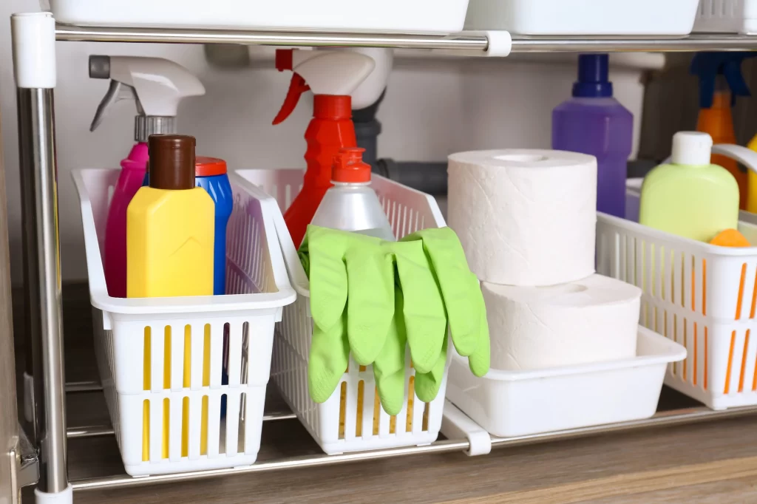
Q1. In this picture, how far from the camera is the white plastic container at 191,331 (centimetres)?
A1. ~86.4 centimetres

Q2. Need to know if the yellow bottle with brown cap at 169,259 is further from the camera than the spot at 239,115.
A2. no

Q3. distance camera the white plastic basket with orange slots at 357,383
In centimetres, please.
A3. ~91.7 centimetres

